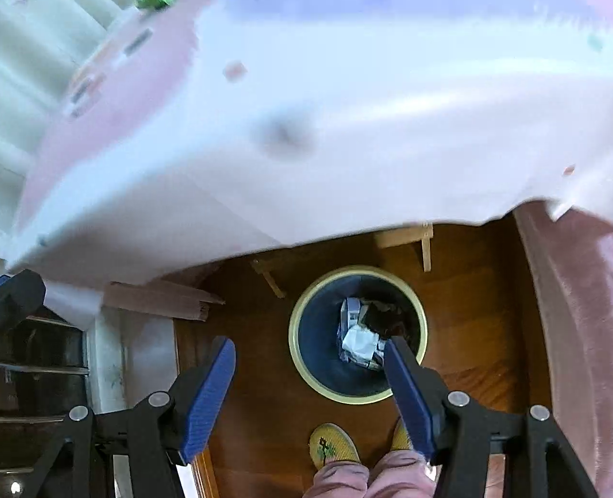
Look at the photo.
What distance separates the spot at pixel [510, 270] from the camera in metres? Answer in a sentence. From the viewpoint of this photo, the spot at pixel [510, 270] is 0.622 metres away.
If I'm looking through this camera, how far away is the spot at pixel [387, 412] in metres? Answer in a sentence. The spot at pixel [387, 412] has a depth from the camera of 0.625 metres.
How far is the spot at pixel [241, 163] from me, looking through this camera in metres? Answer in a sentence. The distance from the camera to the spot at pixel [241, 163] is 0.137 metres.
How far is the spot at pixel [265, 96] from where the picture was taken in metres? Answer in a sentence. Relative to the camera, the spot at pixel [265, 96] sits at a depth of 0.140 metres.
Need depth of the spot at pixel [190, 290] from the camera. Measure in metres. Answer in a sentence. The distance between the lens and the spot at pixel [190, 290] is 0.749 metres.
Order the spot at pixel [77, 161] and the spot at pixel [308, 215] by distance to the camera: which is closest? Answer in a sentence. Of the spot at pixel [308, 215] and the spot at pixel [77, 161], the one nearer the lens is the spot at pixel [308, 215].
